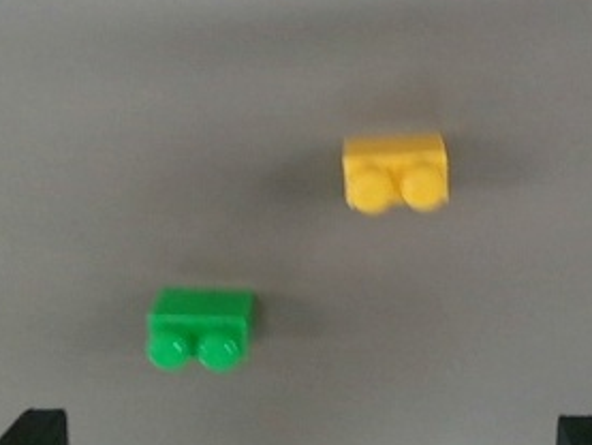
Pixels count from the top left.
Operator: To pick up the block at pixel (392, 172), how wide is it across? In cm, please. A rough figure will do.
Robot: About 6 centimeters.
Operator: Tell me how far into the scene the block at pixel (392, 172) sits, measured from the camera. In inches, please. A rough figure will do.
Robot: It's about 20 inches away.
